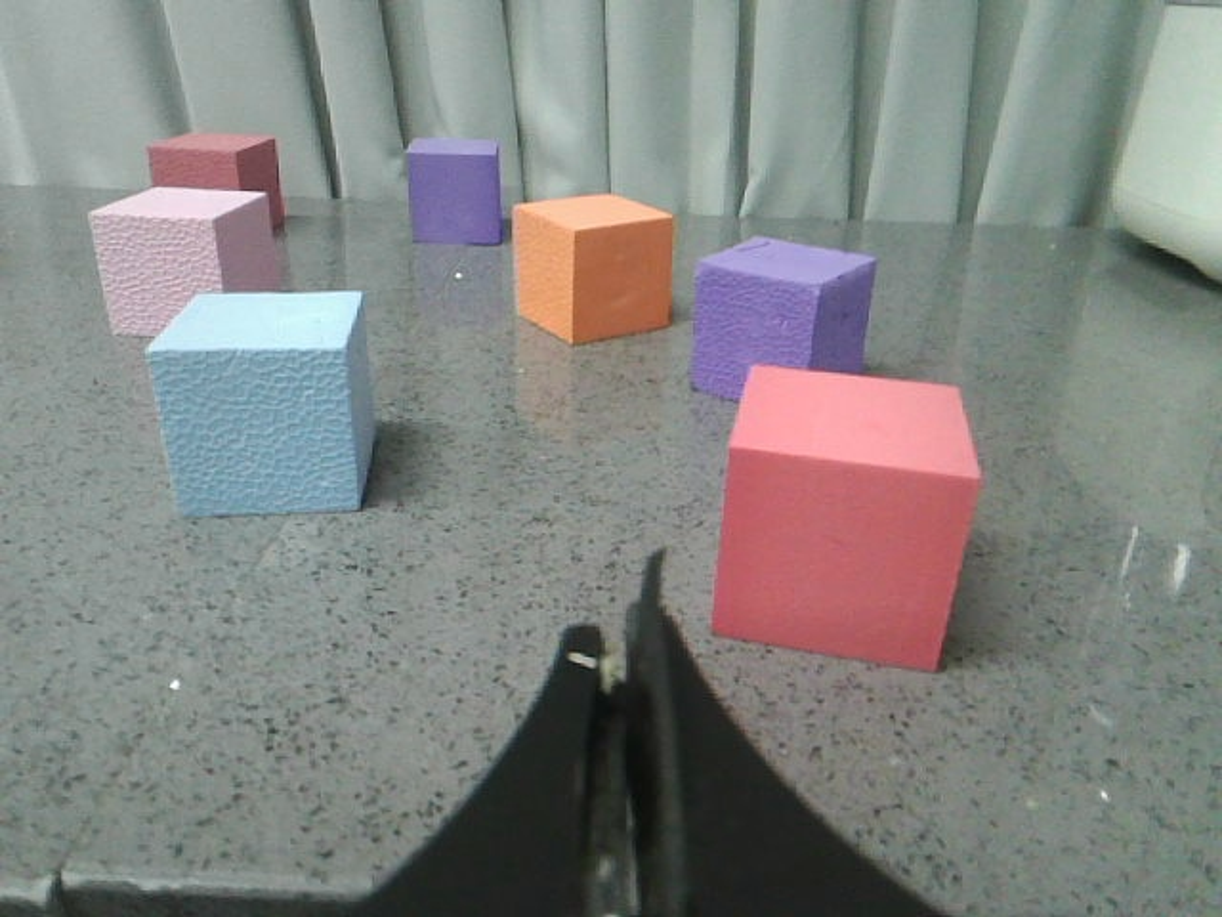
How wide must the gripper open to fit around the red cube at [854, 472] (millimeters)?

60 millimeters

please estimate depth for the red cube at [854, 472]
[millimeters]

234 millimeters

